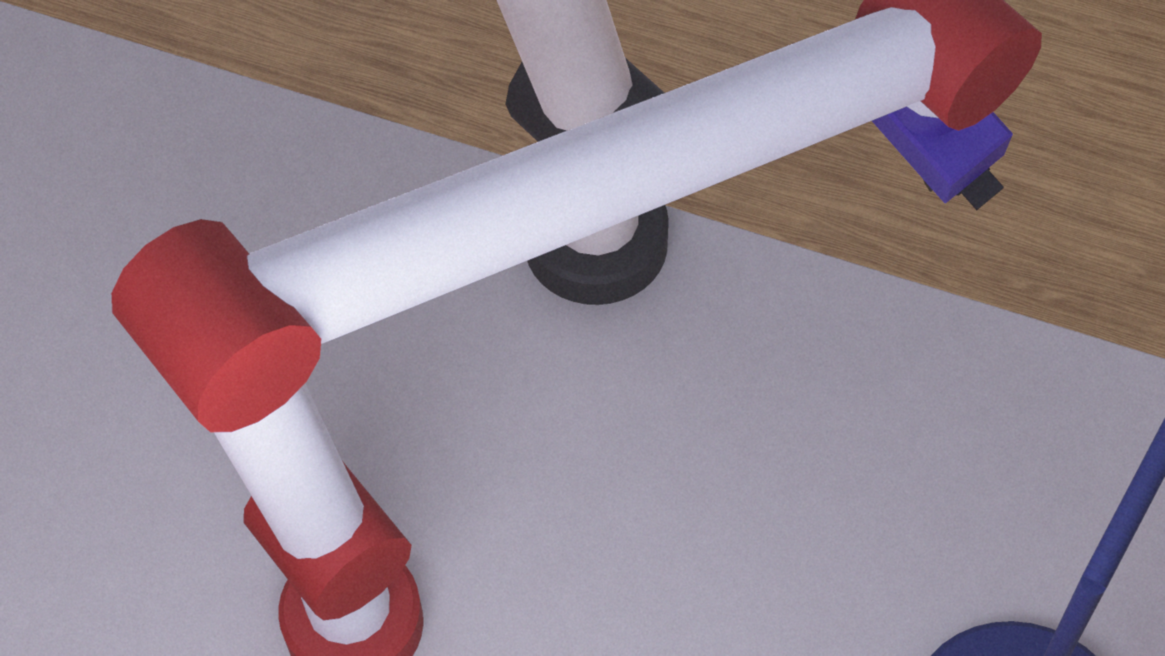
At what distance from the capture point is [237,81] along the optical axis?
1.50 meters

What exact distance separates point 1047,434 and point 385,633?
0.45m

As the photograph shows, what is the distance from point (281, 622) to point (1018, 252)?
4.066 feet

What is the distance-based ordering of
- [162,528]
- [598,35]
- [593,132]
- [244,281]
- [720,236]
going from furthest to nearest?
[720,236], [162,528], [598,35], [593,132], [244,281]

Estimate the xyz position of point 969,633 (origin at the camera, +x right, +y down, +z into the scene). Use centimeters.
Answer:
(23.8, 18.8, 125.5)

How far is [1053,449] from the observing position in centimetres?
133.7

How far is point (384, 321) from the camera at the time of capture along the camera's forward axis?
1394 millimetres

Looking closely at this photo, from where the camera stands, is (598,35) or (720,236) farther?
(720,236)

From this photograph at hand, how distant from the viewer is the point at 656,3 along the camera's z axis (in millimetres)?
2444

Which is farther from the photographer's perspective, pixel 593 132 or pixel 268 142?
pixel 268 142

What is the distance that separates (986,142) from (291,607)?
1.652 ft

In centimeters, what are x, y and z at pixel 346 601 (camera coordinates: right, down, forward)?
(-13.3, 15.5, 115.3)

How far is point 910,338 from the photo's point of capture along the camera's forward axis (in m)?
1.38

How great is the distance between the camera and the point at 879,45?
3.358ft

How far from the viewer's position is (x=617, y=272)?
1370 mm

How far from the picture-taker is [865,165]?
2322mm

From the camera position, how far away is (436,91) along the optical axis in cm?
238.3

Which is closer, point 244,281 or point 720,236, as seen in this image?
point 244,281

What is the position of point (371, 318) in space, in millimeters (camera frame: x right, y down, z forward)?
(-98, -4, 944)

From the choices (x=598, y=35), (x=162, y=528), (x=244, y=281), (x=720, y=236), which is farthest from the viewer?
(x=720, y=236)

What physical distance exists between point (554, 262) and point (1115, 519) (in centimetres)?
54.7

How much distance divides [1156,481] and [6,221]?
86.2 centimetres

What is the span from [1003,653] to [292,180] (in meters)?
0.59
